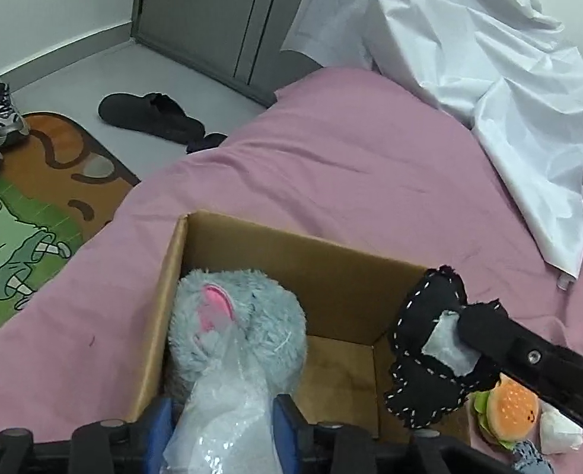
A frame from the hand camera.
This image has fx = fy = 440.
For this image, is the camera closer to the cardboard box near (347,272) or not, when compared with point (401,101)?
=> Yep
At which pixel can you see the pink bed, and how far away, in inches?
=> (347,165), 17.1 in
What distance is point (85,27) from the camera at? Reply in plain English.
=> Estimated at 47.2 in.
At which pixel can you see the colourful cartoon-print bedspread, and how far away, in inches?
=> This image doesn't seem to have a colourful cartoon-print bedspread in it.
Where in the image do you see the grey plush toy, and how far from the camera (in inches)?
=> (273,318), 8.7 in
